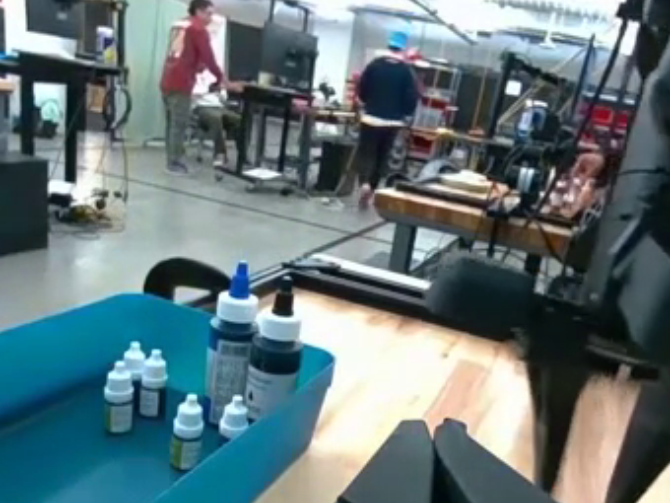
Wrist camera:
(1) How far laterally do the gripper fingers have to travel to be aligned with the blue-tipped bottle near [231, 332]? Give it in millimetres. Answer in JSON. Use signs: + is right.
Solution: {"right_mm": -112}
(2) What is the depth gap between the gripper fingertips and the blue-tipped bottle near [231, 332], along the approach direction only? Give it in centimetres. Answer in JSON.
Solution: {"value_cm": 31.6}
